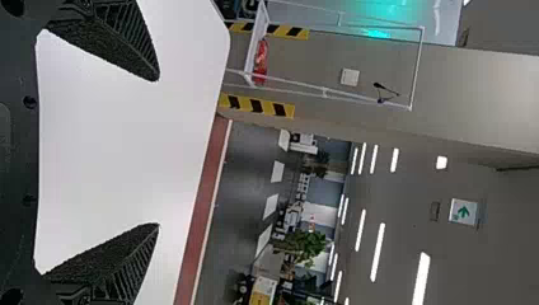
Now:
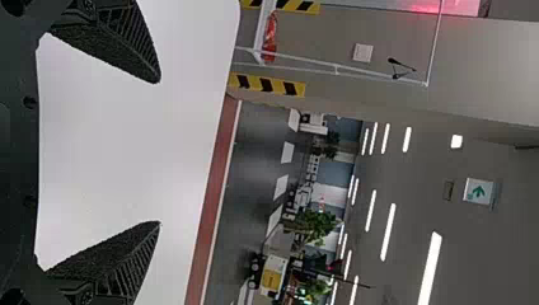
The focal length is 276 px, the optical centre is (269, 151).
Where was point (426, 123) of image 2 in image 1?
[412, 145]
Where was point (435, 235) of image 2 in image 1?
[423, 256]
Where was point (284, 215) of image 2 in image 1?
[273, 235]
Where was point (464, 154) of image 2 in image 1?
[449, 175]
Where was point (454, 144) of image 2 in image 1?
[439, 165]
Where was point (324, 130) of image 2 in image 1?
[314, 149]
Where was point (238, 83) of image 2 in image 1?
[229, 103]
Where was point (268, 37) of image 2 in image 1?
[259, 60]
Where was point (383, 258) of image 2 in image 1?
[373, 278]
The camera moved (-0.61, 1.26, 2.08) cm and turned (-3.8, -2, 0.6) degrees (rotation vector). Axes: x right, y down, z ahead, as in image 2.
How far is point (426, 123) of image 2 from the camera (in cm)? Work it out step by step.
Match in image 1: (412, 145)
Lens distortion: small
Corrected for the turn = (412, 145) rotated by (3.8, 2, -0.6) degrees = (425, 125)
Disparity in y = 125 - 123 = 2 px, too small to triangulate
Depth by eye ~ 228.2 cm
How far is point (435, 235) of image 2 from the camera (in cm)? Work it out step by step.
Match in image 1: (423, 256)
Lens distortion: small
Corrected for the turn = (423, 256) rotated by (3.8, 2, -0.6) degrees = (433, 236)
Disparity in x = 433 - 435 = -2 px, too small to triangulate
Depth by eye ~ 365.6 cm
